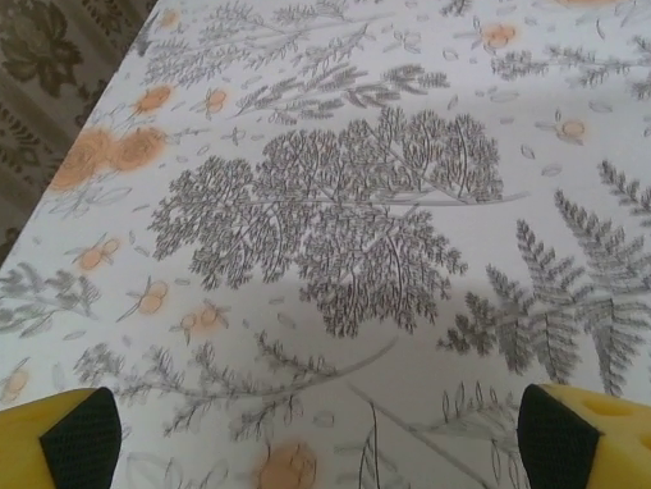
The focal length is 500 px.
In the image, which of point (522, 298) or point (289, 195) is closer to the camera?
point (522, 298)

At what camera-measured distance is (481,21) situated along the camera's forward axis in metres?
0.240

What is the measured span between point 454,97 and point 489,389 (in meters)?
0.127

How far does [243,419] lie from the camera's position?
0.172 meters

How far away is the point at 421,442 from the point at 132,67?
28.4cm

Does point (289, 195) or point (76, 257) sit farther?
point (76, 257)

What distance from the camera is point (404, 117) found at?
22.2cm

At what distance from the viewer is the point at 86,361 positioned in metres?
0.205

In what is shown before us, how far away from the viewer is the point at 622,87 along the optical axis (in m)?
0.196

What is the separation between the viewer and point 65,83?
358 millimetres

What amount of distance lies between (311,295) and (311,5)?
0.190m

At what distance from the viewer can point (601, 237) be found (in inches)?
6.62

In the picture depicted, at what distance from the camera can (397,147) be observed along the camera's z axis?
0.214 metres

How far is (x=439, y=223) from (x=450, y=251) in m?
0.013

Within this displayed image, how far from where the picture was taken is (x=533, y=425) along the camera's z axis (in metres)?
0.089

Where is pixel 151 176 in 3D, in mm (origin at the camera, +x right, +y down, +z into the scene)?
(-90, -35, 253)

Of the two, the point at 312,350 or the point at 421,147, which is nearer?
the point at 312,350

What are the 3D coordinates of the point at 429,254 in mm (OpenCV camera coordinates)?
(38, 3, 184)

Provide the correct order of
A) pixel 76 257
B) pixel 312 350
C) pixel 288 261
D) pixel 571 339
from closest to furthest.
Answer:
pixel 571 339, pixel 312 350, pixel 288 261, pixel 76 257

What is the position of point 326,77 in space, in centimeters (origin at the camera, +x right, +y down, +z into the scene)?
(0.1, -8.5, 25.2)

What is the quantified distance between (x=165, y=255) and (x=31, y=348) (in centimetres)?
7.2

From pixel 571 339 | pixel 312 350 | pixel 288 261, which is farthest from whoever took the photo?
pixel 288 261

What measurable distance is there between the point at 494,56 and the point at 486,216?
8.7cm
